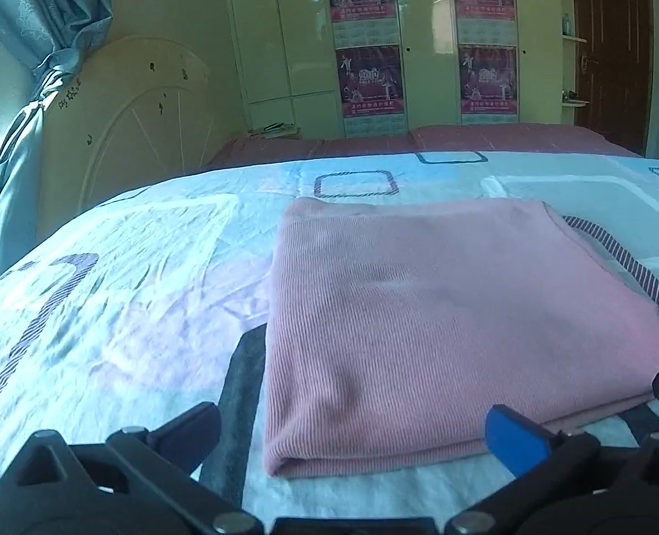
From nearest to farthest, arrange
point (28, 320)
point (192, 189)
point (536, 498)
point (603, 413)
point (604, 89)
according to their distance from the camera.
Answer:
point (536, 498)
point (603, 413)
point (28, 320)
point (192, 189)
point (604, 89)

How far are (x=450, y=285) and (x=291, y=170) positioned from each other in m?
0.42

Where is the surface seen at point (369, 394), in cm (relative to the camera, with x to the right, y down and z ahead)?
(1.9, 6.1, 18.9)

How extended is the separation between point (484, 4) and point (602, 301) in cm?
253.9

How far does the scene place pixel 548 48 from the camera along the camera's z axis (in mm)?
2076

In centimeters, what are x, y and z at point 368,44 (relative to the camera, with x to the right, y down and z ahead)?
(21.0, -135.6, 219.1)

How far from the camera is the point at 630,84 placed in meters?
2.46

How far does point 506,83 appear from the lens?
87.75 inches

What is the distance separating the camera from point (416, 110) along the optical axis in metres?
2.38

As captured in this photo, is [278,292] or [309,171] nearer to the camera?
[278,292]

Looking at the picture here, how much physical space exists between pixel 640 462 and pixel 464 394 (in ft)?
0.40

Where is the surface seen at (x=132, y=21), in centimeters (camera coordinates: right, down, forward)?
(-69.0, -87.2, 110.2)

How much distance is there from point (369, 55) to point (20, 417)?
249.3 centimetres

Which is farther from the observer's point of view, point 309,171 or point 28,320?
point 309,171

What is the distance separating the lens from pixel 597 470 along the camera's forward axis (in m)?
0.07

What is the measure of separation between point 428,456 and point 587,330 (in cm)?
12.1

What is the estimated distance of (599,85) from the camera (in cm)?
251.2

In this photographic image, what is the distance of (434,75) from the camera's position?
225.5cm

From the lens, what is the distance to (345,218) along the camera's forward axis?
337 millimetres

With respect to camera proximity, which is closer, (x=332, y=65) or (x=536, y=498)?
(x=536, y=498)

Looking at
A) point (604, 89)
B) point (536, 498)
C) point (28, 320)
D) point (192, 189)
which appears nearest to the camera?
point (536, 498)

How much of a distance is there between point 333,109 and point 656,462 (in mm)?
2566

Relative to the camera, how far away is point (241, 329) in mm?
277
